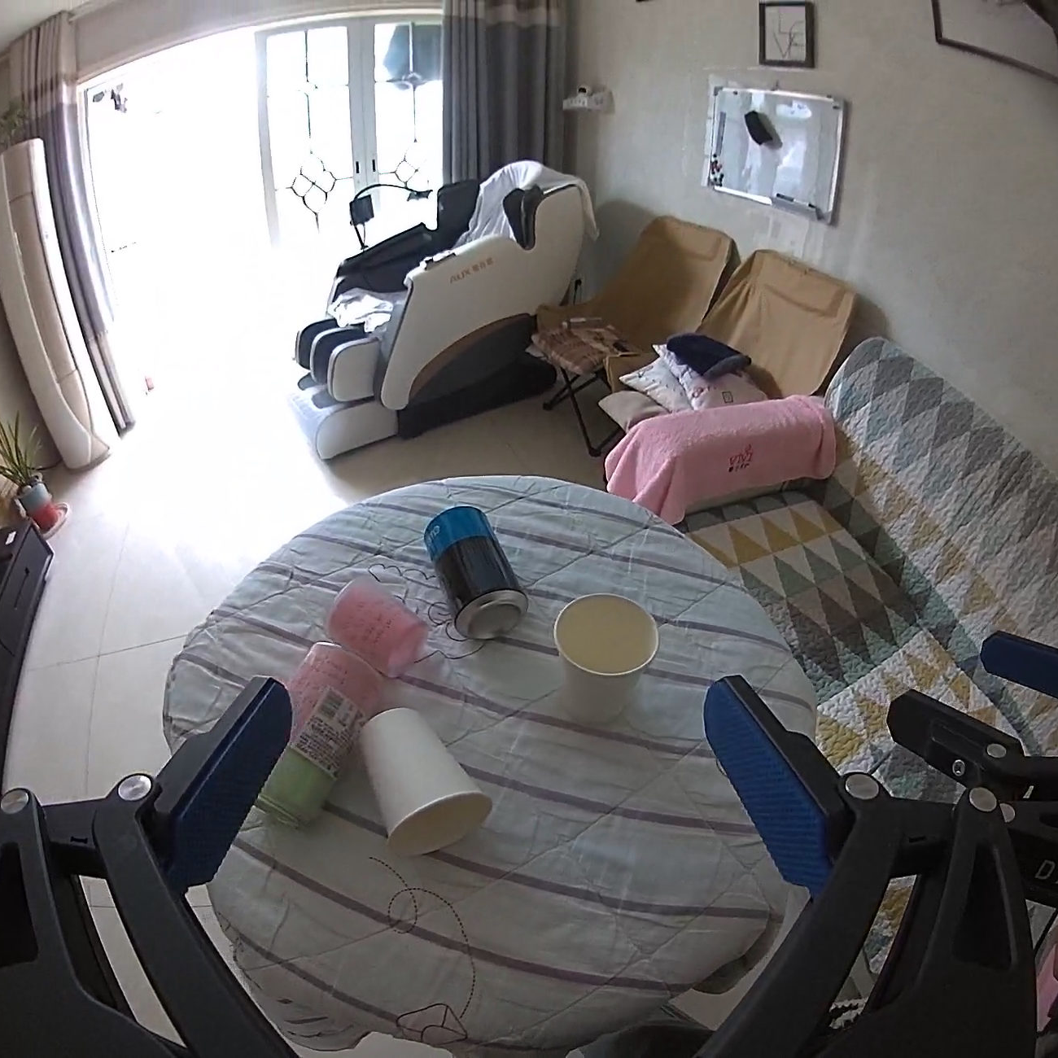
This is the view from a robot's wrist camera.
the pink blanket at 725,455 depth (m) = 1.00
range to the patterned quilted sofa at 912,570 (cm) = 89
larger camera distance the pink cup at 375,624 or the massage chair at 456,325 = massage chair
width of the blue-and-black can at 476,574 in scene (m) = 0.06
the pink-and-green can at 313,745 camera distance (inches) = 12
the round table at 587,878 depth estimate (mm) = 283
